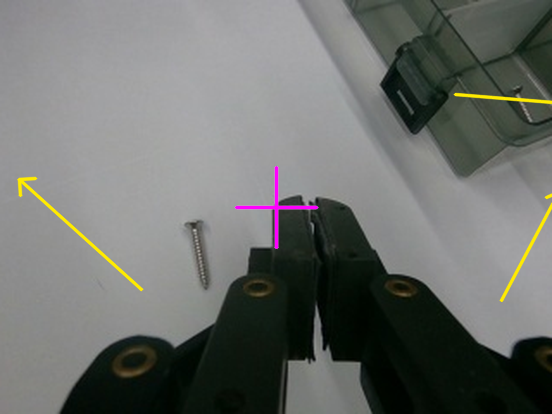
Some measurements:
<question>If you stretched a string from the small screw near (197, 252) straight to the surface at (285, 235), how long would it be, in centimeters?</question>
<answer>6.1 centimetres</answer>
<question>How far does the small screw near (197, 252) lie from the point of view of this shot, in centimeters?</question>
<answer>13.7 centimetres</answer>
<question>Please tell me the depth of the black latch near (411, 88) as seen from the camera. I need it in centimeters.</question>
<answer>14.2 centimetres</answer>
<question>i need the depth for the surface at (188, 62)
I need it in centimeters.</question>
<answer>16.8 centimetres</answer>
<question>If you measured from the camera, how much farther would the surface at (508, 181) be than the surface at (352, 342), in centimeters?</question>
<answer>7.5 centimetres</answer>
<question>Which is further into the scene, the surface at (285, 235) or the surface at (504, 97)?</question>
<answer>the surface at (504, 97)</answer>
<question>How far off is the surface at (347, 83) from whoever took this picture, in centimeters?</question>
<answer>16.8 centimetres</answer>
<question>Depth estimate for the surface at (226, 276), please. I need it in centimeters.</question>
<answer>13.6 centimetres</answer>
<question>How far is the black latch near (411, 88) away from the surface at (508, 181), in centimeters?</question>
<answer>5.8 centimetres</answer>
